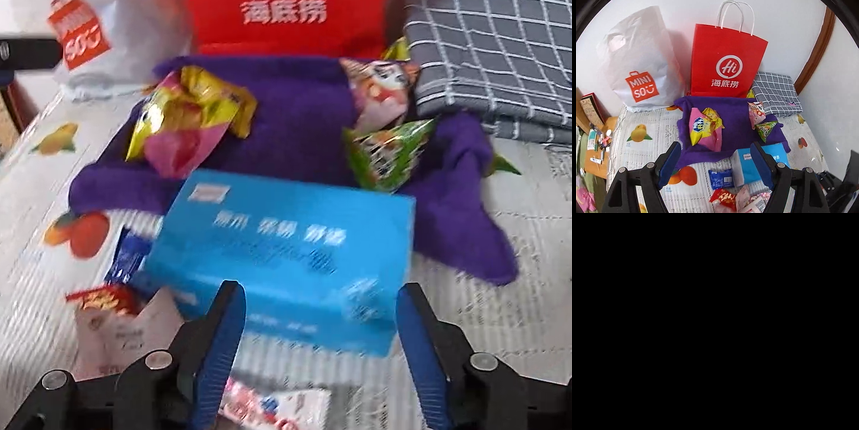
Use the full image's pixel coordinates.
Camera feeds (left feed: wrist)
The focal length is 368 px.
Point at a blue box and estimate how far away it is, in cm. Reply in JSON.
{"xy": [283, 261], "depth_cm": 19.5}
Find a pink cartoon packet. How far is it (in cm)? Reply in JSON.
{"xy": [381, 88], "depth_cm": 30.7}
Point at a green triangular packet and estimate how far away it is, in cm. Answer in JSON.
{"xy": [386, 152], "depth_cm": 27.9}
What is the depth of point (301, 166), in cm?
32.1
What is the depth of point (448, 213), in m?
0.241
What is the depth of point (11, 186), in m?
0.333
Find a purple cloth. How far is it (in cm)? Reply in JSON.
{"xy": [288, 124], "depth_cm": 36.1}
